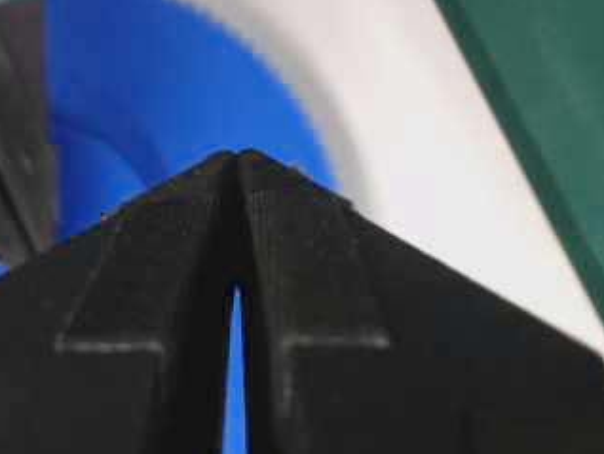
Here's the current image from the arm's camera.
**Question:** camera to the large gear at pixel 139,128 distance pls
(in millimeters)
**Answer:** 311

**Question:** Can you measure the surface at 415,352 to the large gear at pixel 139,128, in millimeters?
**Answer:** 228

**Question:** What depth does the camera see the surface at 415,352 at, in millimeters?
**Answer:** 91

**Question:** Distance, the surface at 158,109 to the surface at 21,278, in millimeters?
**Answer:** 212

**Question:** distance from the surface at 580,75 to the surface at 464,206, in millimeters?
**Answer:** 50

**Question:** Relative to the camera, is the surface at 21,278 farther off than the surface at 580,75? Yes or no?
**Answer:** No

